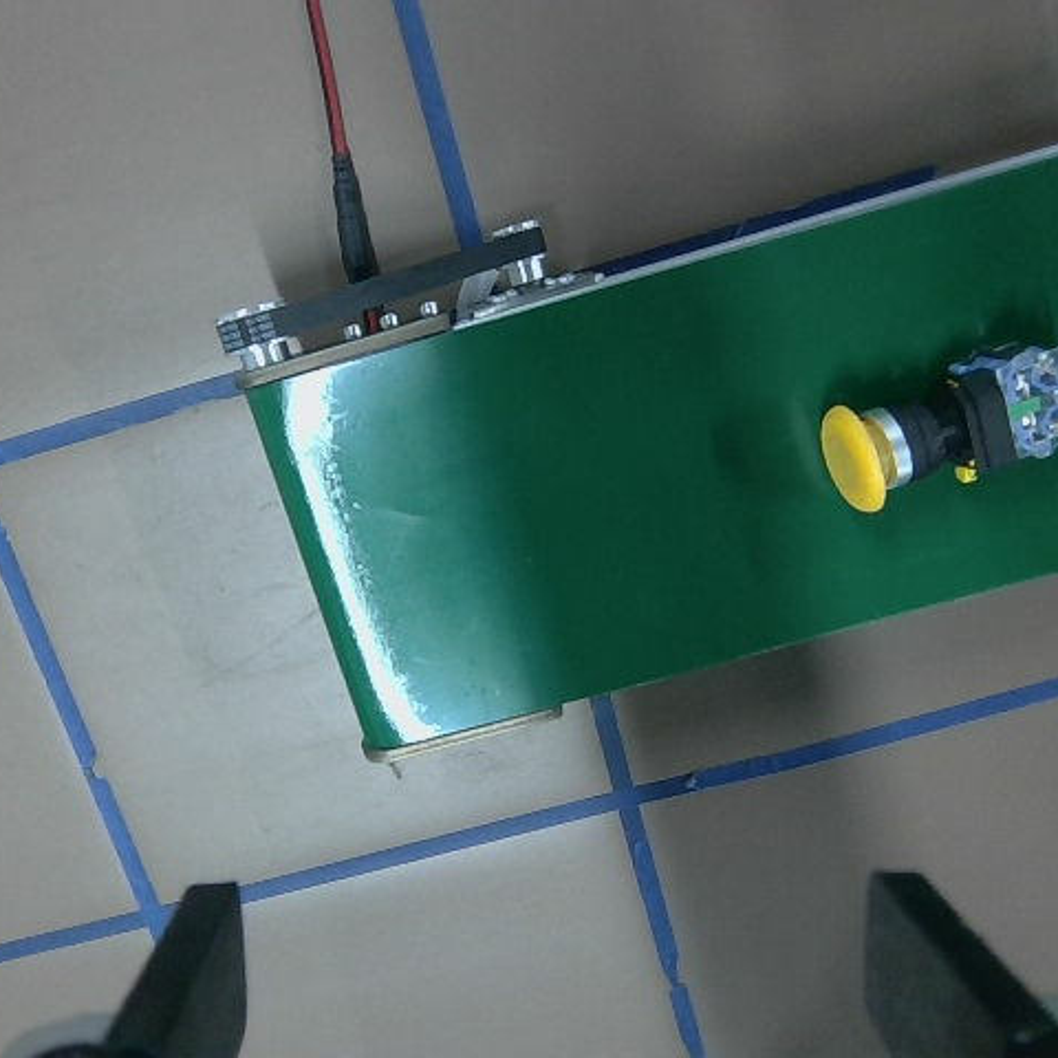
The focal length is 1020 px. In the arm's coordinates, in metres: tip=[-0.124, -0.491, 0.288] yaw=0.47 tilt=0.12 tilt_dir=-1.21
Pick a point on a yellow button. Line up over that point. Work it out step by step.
Yellow button: pixel (849, 450)
Going straight down, the gripper lands at: (511, 545)
Error right in the image ≈ 0.118 m
Error up in the image ≈ 0.035 m
Image right, in the arm's axes = (cos(yaw), sin(yaw)) = (cos(0.47), sin(0.47)) = (0.892, 0.453)
Image up, in the arm's axes = (-sin(yaw), cos(yaw)) = (-0.453, 0.892)
Move = error right · image right + error up · image up = 0.118 · (0.892, 0.453) + 0.035 · (-0.453, 0.892) = (0.089, 0.085) m
Target = tip + move = (-0.124, -0.491) + (0.089, 0.085) = (-0.035, -0.406) m
Distance to move = √(0.089² + 0.085²) = 0.123 m
Lined up before the move (within 0.02 m)? 0.123 ≥ 0.02, so no
